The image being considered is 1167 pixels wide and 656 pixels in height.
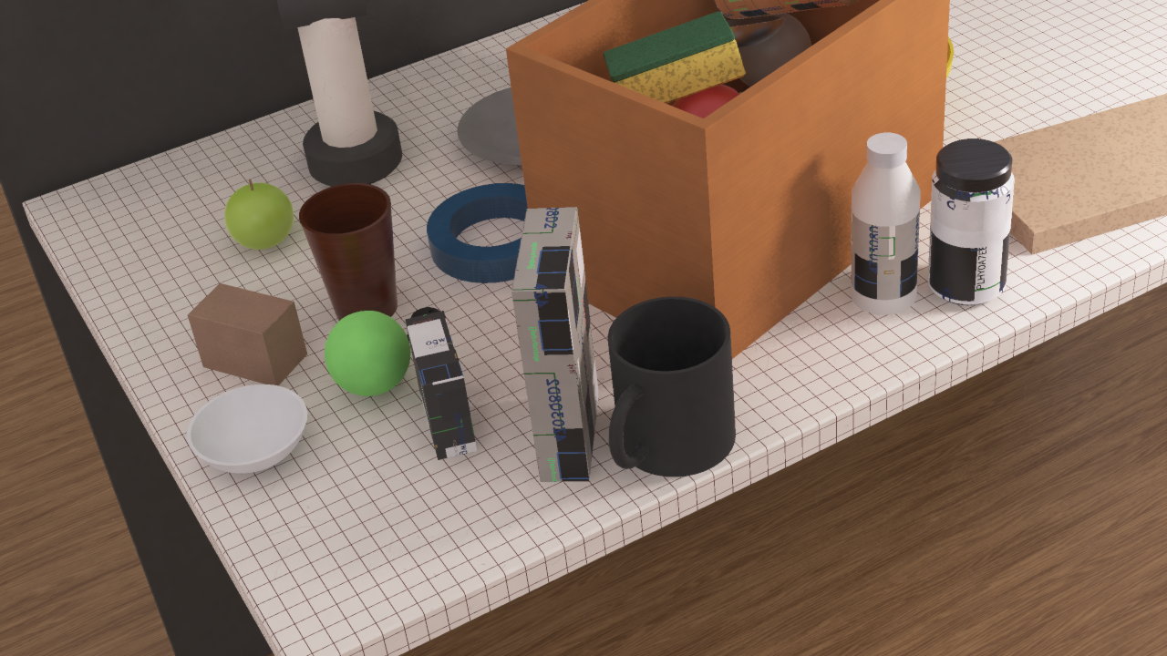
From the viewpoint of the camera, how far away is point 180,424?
1.32m

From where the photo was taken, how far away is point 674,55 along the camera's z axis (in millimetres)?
1286

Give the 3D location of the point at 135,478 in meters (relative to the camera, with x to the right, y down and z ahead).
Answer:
(-0.489, 0.165, 1.845)

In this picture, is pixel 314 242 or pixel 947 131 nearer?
pixel 314 242

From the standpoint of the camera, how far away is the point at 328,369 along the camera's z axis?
1.31m

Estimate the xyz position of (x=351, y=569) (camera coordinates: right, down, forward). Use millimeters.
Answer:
(-162, 169, 1182)

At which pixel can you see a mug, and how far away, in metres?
(671, 403), 1.180 metres

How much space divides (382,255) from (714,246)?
28.3cm

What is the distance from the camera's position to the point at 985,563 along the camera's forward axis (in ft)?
6.87

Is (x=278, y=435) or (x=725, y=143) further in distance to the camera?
(x=278, y=435)

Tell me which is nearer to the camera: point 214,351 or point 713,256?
point 713,256

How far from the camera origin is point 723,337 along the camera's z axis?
1215mm

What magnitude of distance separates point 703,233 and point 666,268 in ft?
0.21

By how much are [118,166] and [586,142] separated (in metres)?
0.58

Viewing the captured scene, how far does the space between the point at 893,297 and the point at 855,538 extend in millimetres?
867

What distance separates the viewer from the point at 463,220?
1490 mm

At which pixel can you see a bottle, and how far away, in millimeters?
[884,229], 1295 millimeters

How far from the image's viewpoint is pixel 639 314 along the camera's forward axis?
1.23 metres

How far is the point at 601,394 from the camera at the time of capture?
130.3cm
